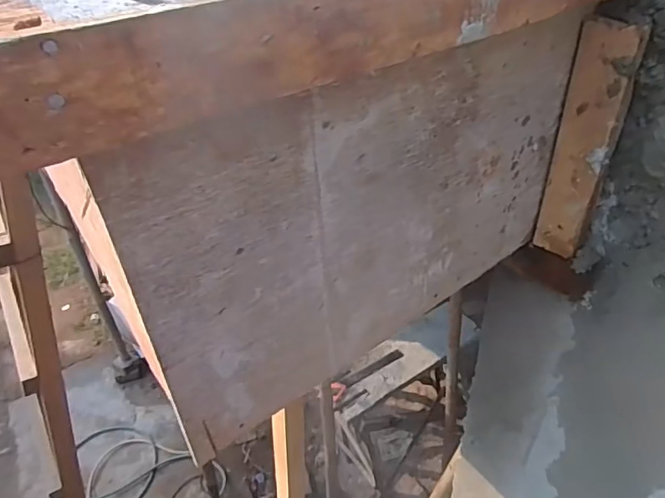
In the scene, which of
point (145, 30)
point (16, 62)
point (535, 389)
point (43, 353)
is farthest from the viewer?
point (43, 353)

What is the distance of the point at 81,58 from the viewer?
0.232m

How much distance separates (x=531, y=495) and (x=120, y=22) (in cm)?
113.5

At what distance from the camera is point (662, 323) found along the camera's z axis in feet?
2.168

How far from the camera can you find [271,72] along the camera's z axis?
0.291 meters

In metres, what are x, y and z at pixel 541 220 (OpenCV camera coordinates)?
(0.283, -0.039, 0.688)

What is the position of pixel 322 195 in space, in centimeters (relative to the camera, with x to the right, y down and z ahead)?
(-0.9, -4.5, 42.2)

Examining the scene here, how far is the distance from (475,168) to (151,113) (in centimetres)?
37.6

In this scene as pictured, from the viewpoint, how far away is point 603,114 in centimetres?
56.6

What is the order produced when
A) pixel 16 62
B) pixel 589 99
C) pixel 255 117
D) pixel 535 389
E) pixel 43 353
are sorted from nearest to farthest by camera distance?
pixel 16 62 → pixel 255 117 → pixel 589 99 → pixel 535 389 → pixel 43 353

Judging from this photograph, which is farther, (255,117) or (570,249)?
(570,249)

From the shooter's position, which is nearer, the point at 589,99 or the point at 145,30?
the point at 145,30

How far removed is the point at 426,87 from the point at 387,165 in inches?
2.94

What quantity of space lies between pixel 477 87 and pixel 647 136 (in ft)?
0.775

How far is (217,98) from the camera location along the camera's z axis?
0.282m

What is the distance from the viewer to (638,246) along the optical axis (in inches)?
25.14

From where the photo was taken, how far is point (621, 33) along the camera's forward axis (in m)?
0.513

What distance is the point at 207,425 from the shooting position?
1.510 ft

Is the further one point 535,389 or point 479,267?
point 535,389

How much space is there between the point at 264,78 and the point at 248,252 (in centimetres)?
15.1

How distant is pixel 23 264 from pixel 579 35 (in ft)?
4.151

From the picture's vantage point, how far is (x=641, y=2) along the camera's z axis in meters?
0.511

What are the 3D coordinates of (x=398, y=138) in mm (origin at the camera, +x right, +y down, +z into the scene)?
(58, -98, 444)
